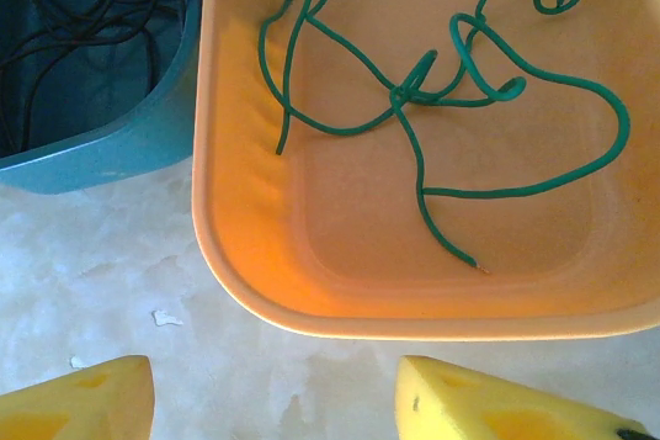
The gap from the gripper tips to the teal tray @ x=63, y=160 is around 15.6 centimeters.
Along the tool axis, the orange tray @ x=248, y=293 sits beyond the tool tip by 5.7 centimeters.
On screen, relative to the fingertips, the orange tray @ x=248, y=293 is higher.
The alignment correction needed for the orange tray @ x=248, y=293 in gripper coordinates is 0.8 centimeters left and 2.2 centimeters down.
